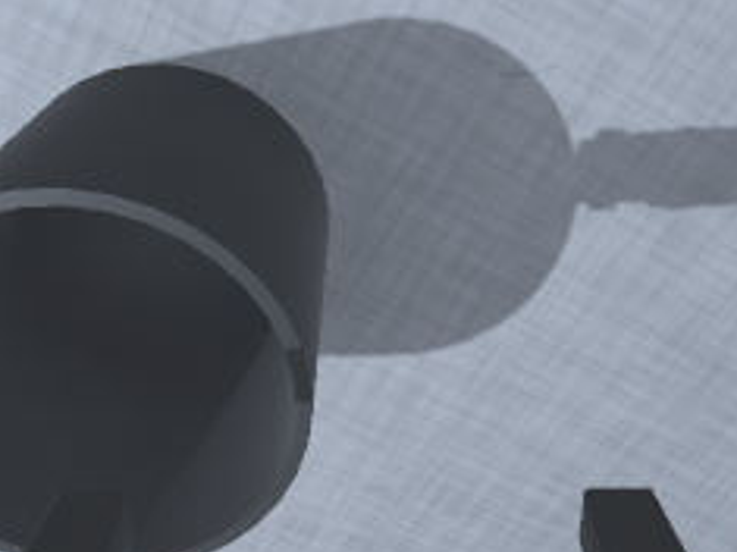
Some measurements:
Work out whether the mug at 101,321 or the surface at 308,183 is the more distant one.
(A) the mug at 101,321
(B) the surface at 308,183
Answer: A
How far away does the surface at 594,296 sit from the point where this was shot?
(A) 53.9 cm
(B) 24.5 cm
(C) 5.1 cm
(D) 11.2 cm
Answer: B
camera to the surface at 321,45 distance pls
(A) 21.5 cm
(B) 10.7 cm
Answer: A
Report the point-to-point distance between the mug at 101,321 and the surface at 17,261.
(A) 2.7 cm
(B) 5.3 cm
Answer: A
